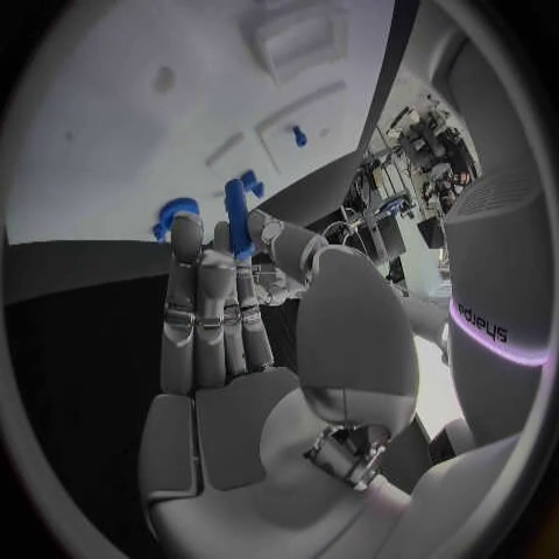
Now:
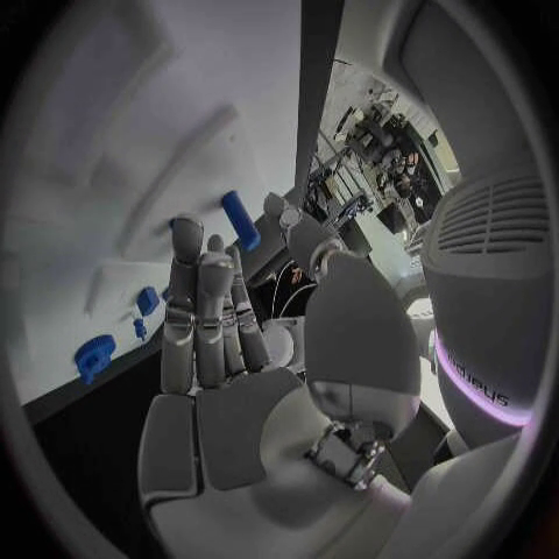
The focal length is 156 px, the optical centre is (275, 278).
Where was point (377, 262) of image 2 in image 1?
[406, 268]
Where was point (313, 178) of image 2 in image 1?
[362, 164]
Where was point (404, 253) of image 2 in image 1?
[436, 271]
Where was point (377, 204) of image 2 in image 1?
[420, 213]
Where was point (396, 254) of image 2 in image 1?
[428, 269]
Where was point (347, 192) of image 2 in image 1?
[391, 189]
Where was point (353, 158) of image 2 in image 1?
[403, 159]
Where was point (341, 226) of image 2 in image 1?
[381, 219]
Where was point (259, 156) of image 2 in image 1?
[345, 116]
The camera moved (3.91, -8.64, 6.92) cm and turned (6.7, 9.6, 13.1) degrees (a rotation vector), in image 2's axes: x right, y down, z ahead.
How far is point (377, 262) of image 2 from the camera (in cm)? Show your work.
Same point in image 1: (406, 268)
Lens distortion: too large to triangulate
Depth by eye ≈ 275.8 cm
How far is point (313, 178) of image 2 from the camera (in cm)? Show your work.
Same point in image 1: (362, 164)
Lens distortion: too large to triangulate
Depth by eye ≈ 112.5 cm
